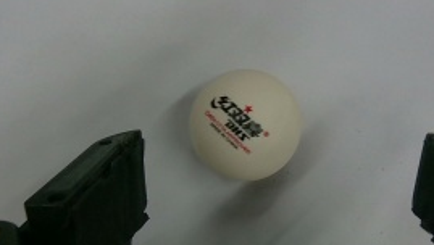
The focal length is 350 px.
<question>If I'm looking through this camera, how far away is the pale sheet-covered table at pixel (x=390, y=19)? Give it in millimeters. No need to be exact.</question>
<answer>154</answer>
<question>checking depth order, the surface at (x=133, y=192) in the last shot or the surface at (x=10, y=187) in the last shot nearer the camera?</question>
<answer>surface at (x=133, y=192) in the last shot</answer>
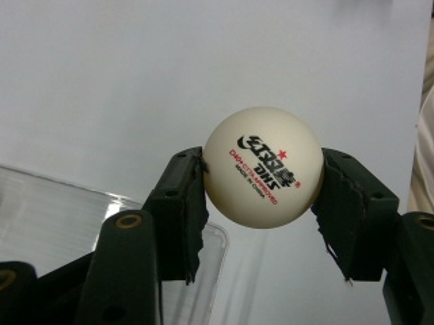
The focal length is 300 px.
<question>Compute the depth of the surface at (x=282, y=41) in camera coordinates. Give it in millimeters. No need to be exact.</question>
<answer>325</answer>
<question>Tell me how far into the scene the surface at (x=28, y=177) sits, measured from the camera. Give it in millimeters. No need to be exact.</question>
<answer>298</answer>
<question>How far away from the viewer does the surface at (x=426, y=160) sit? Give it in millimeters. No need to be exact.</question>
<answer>333</answer>
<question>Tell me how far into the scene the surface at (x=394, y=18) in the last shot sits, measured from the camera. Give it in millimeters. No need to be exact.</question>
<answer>328</answer>
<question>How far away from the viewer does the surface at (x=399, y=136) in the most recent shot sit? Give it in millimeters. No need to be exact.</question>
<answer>298</answer>
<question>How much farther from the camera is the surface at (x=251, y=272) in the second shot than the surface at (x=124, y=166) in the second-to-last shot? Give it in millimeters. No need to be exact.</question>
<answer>185</answer>
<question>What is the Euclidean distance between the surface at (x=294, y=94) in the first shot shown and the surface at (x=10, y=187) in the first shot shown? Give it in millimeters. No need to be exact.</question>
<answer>119</answer>
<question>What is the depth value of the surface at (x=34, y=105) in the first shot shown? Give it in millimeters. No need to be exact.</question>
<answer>149</answer>
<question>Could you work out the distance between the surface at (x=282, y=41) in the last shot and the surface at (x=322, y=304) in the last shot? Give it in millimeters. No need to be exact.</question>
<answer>274</answer>
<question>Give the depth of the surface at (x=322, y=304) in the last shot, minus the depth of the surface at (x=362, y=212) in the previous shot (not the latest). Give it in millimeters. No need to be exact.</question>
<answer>130</answer>
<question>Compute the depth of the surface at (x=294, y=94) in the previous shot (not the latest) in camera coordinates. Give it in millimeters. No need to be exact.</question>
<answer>147</answer>
